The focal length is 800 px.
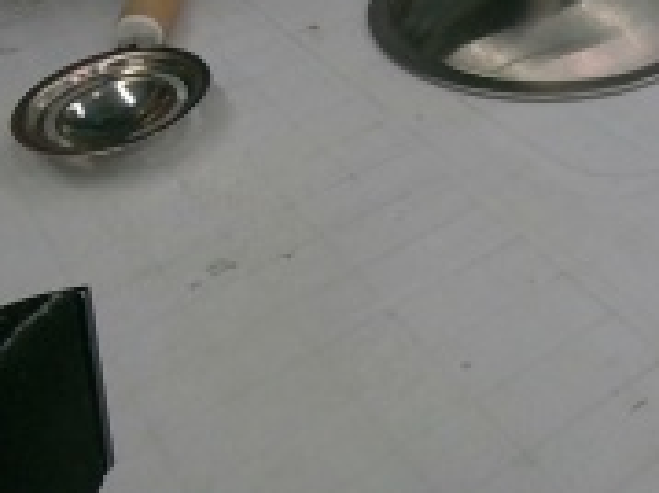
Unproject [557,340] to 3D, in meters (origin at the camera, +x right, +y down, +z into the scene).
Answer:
(0.061, 0.025, 0.206)

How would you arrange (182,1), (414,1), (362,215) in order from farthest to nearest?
(182,1) > (414,1) > (362,215)

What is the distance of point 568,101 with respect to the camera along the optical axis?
0.285m

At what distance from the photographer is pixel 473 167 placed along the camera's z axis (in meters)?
0.264

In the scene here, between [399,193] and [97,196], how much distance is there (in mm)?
103

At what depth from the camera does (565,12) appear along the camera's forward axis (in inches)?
12.62

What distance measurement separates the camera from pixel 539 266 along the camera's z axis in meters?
0.227

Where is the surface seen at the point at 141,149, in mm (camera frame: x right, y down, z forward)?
(-67, -35, 298)

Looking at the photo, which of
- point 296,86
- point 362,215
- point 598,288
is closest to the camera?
point 598,288

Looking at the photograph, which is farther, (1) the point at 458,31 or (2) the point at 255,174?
(1) the point at 458,31

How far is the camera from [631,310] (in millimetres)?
210

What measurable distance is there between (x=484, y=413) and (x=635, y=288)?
6.0 cm

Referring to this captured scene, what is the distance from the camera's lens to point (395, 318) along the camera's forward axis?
8.67 inches

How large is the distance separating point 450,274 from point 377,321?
1.07 inches

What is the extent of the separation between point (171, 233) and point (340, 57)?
0.372 ft

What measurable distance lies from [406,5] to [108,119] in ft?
0.438

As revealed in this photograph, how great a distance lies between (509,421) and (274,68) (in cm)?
19.1

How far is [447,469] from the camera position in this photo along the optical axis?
18.3 centimetres

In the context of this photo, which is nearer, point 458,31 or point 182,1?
point 458,31

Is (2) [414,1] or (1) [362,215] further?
(2) [414,1]

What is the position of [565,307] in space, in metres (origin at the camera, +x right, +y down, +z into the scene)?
(0.065, 0.017, 0.215)

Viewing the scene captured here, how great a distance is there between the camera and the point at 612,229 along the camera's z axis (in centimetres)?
23.4

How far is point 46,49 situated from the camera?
1.201 ft
